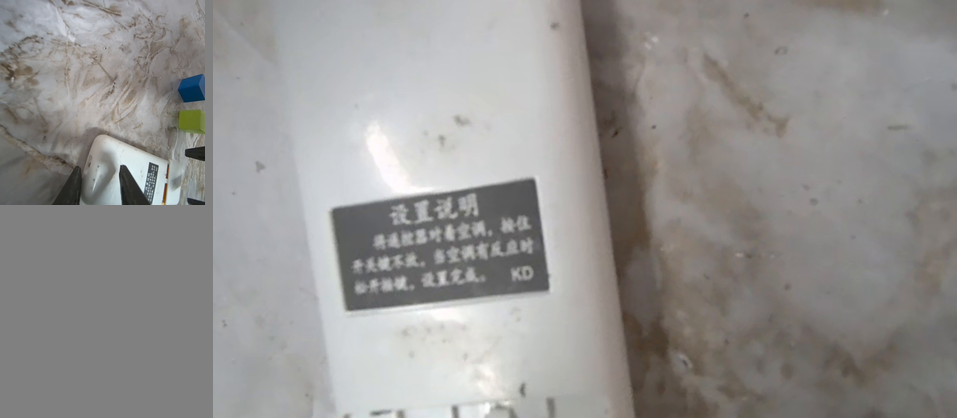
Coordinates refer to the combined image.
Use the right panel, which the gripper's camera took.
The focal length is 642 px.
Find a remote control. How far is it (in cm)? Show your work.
Location: (448, 50)
Edge pixels: (305, 223), (601, 178)
Apparent size = √((601 - 305)² + (223 - 178)²) = 299 px
Actual size ≈ 5.2 cm
Depth = focal length × actual size / apparent size = 642 × 5.2 / 299 = 11.2 cm
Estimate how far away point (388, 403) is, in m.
0.111
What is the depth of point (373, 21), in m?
0.105
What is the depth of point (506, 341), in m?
0.106
